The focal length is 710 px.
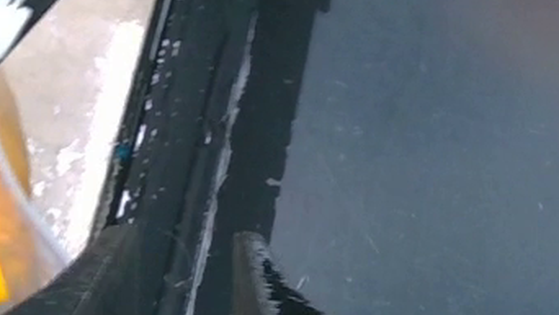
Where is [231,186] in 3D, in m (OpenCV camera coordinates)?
(-0.034, 0.020, 0.487)

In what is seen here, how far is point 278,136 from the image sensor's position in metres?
0.514

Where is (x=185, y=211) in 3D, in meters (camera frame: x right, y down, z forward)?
(-0.063, 0.035, 0.468)

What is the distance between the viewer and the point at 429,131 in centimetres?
59.5

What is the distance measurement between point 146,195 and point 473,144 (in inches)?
11.99

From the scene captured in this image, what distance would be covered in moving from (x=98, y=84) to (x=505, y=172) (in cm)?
37.2

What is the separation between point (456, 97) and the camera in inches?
24.39

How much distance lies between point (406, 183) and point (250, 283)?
0.475 m

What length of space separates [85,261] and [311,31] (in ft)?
1.466

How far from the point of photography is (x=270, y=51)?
52.0 cm

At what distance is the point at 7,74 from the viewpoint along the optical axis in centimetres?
42.0

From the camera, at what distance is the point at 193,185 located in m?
0.473

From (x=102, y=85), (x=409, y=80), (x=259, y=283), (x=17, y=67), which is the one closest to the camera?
(x=259, y=283)

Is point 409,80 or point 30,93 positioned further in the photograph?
point 409,80

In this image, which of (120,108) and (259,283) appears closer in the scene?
(259,283)

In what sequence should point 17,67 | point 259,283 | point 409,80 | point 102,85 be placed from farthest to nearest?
point 409,80 → point 102,85 → point 17,67 → point 259,283

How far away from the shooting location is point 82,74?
0.448 meters

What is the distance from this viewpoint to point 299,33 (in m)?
0.538

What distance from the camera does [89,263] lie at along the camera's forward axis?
116mm

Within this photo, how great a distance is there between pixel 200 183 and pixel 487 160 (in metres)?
0.280

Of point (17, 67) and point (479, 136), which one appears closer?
point (17, 67)

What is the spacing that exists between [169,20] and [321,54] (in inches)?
4.96

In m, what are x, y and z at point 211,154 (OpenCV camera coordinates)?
(-0.047, -0.003, 0.483)
